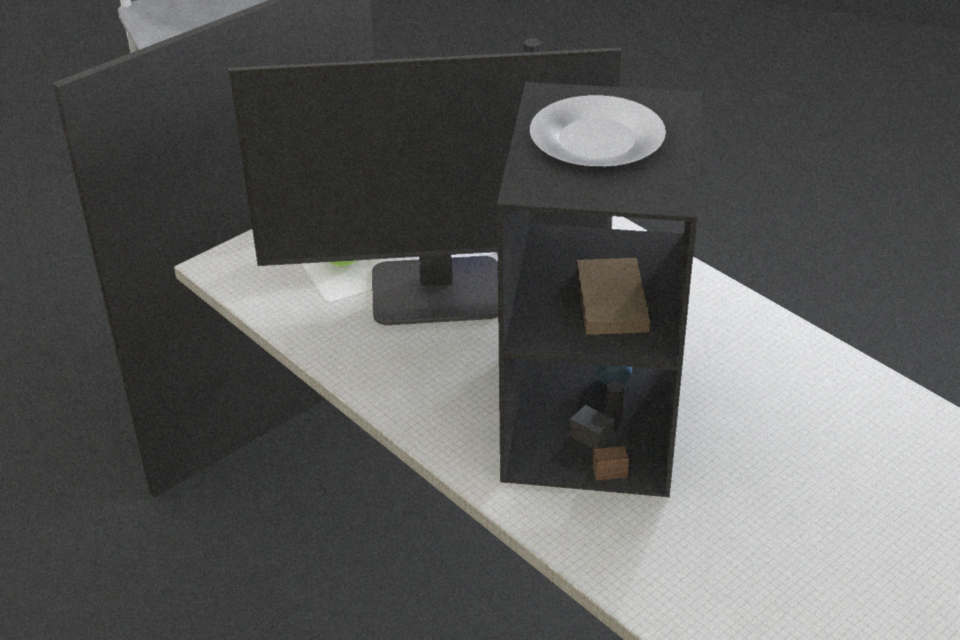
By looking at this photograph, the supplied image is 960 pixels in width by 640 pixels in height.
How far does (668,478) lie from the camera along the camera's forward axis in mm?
1979

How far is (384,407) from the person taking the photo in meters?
2.16

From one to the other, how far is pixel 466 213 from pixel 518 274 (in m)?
0.31

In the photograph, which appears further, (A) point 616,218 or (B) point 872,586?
(A) point 616,218

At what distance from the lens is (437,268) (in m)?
2.36

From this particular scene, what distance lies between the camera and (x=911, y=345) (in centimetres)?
349.2

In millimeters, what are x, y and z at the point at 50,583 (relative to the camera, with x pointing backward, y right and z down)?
(-2939, -905, 555)

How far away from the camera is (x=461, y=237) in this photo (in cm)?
231.1

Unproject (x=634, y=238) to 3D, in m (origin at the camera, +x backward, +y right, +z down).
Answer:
(-2.075, 0.230, -0.121)

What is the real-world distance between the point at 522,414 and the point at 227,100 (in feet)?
3.31

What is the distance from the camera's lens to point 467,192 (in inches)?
88.81

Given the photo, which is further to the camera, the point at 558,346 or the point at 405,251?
the point at 405,251

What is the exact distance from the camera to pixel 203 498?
312.4 cm

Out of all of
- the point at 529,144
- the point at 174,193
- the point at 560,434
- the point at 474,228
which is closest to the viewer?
the point at 529,144

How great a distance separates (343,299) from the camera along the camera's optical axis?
2374 millimetres

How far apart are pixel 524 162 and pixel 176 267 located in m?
0.89

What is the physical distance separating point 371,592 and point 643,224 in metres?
1.48

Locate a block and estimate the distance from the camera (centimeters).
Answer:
(591, 427), 205.6 centimeters

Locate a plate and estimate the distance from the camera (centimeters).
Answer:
[597, 130], 184.8 centimeters
